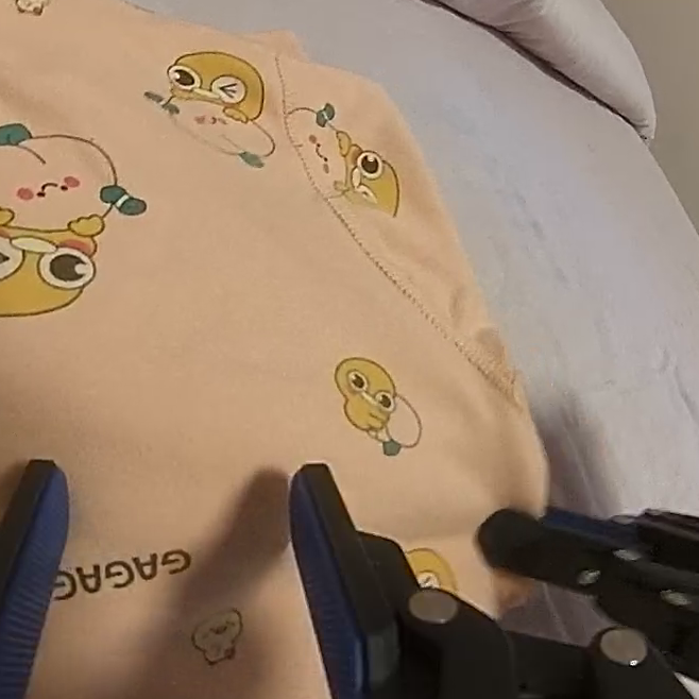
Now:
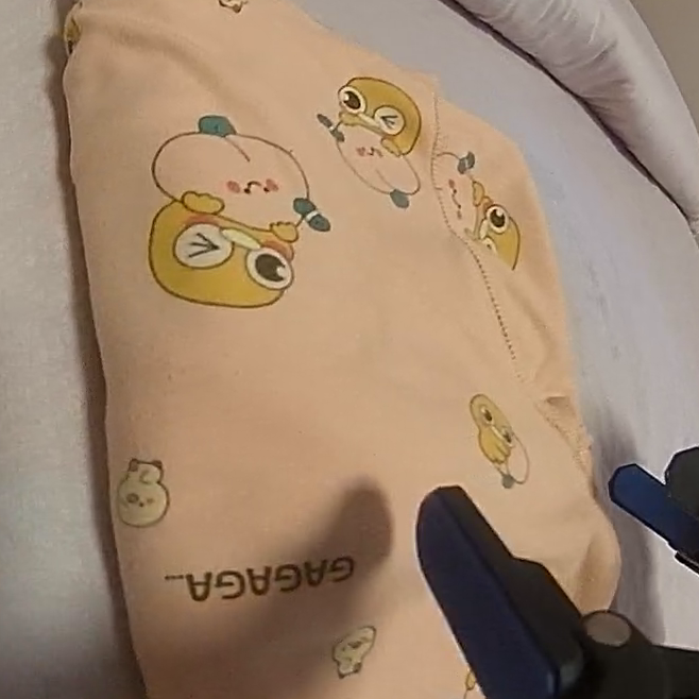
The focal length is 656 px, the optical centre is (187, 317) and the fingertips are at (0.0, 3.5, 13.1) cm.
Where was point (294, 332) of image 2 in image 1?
[101, 329]
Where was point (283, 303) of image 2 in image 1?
[83, 301]
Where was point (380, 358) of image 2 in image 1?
[219, 338]
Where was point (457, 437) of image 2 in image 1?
[319, 409]
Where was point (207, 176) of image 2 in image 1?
out of view
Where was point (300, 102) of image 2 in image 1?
[122, 90]
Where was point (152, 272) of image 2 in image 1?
out of view
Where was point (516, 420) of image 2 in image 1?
[406, 377]
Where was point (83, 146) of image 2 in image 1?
out of view
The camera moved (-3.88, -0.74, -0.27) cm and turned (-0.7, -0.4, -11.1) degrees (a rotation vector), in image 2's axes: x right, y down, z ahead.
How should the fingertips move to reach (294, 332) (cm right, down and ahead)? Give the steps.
Same point in image 1: (101, 329)
Lens distortion: small
Corrected for the turn = (101, 329) rotated by (0.7, 0.4, 11.1) degrees = (106, 305)
Disparity in x = 106 - 294 = -188 px
Pixels from centre = 106 - 187 = -81 px
Depth = (focal length * move right - pixels from centre * move ahead) / disparity = (656 * (-3.88) - (-81) * (-0.27)) / (-188) = (-2545.28 - 21.87) / (-188) = -2567.15 / (-188) = 13.7 cm
Right of the camera = (x - centre x) * depth / focal length = (294 - 187) * 13.7 / 656 = 2.2 cm
Down from the camera = (y - centre y) * depth / focal length = (332 - 317) * 13.7 / 656 = 0.3 cm
From the fingertips = (right, down, depth) - fingertips = (2.2, 0.3, 13.7) - (0.0, 3.5, 13.1) = (2.2, -3.2, 0.6) cm
If I closed now, would that point be between the fingertips? no
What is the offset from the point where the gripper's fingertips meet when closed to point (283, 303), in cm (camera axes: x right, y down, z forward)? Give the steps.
Same point in image 1: (83, 301)
Lens distortion: small
Corrected for the turn = (83, 301) rotated by (0.7, 0.4, 11.1) degrees = (93, 274)
Disparity in x = 93 - 283 = -190 px
Pixels from centre = 93 - 187 = -94 px
Depth = (focal length * move right - pixels from centre * move ahead) / disparity = (656 * (-3.88) - (-94) * (-0.27)) / (-190) = (-2545.28 - 25.38) / (-190) = -2570.66 / (-190) = 13.5 cm
Right of the camera = (x - centre x) * depth / focal length = (283 - 187) * 13.5 / 656 = 2.0 cm
Down from the camera = (y - centre y) * depth / focal length = (303 - 317) * 13.5 / 656 = -0.3 cm
From the fingertips = (right, down, depth) - fingertips = (2.0, -0.3, 13.5) - (0.0, 3.5, 13.1) = (2.0, -3.8, 0.4) cm
If I closed now, would that point be between the fingertips? no
